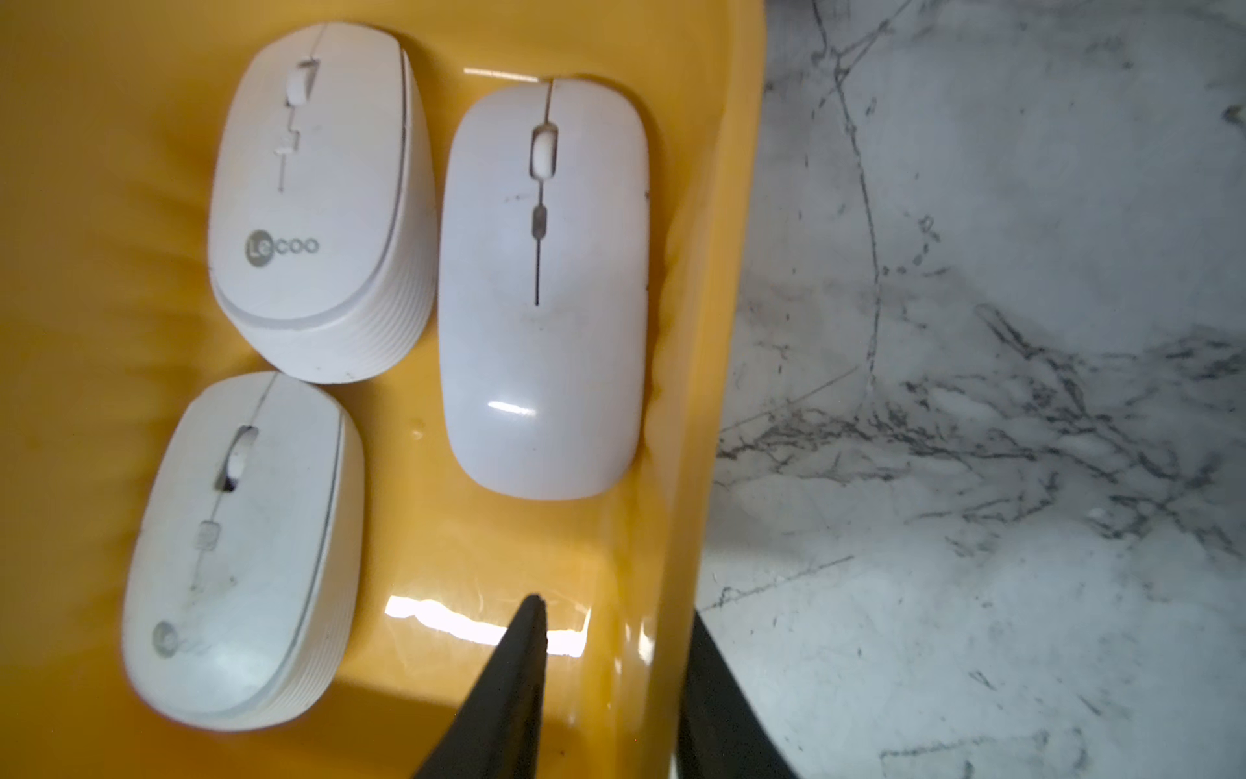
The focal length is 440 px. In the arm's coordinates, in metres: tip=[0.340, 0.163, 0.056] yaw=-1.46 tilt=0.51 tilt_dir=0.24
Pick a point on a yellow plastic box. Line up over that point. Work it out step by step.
Yellow plastic box: pixel (102, 202)
Spot straight below the gripper: (618, 571)
Error right in the picture ≈ -0.141 m
Error up in the picture ≈ 0.095 m
Picture right, in the arm's axes = (cos(yaw), sin(yaw)) = (cos(-1.46), sin(-1.46)) = (0.111, -0.994)
Picture up, in the arm's axes = (-sin(yaw), cos(yaw)) = (0.994, 0.111)
Move = error right * picture right + error up * picture up = -0.141 * (0.111, -0.994) + 0.095 * (0.994, 0.111) = (0.079, 0.151) m
New position = tip + move = (0.340, 0.163) + (0.079, 0.151) = (0.419, 0.314) m
Distance to move = sqrt(0.079^2 + 0.151^2) = 0.170 m
Lined up before the move (within 0.02 m)? 0.170 >= 0.02, so no
